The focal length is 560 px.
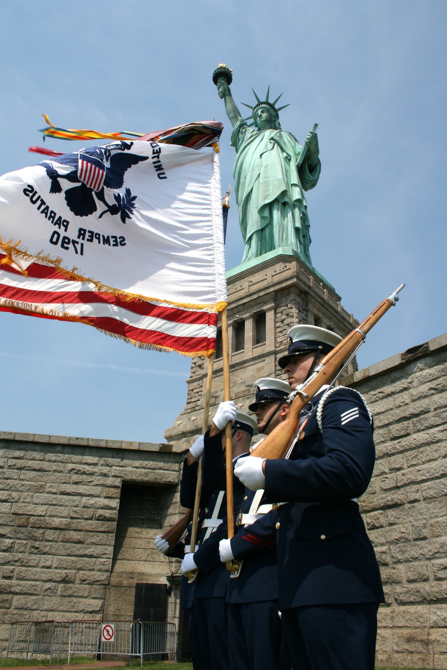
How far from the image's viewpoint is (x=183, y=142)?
650 cm

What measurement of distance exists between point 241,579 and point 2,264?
3595 millimetres

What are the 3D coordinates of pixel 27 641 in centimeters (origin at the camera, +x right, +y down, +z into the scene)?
(-316, 493, 896)

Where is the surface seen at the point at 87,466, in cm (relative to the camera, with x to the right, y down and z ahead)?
(-258, 249, 1055)

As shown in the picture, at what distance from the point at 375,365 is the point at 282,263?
14.5 meters

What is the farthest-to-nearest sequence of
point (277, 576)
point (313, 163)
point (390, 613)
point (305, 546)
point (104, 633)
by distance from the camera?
point (313, 163), point (104, 633), point (390, 613), point (277, 576), point (305, 546)

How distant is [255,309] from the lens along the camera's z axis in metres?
22.1

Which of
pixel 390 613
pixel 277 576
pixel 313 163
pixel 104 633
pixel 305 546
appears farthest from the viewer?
pixel 313 163

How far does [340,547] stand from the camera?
8.45 feet

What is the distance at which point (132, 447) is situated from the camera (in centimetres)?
1086

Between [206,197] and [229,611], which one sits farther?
[206,197]

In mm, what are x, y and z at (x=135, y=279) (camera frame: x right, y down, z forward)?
(-905, -570, 5707)

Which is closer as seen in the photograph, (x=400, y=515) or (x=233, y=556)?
(x=233, y=556)

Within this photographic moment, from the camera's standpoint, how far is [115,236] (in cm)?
581

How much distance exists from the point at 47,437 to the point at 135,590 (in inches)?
126

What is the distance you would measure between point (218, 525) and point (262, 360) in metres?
15.9

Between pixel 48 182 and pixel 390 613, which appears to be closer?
pixel 48 182

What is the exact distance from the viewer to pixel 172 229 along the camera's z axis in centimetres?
606

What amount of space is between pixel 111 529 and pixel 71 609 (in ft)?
4.65

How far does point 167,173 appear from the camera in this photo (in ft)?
20.8

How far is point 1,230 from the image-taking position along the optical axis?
525 cm

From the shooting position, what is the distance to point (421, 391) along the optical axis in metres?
6.96

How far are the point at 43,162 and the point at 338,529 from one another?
4700 millimetres
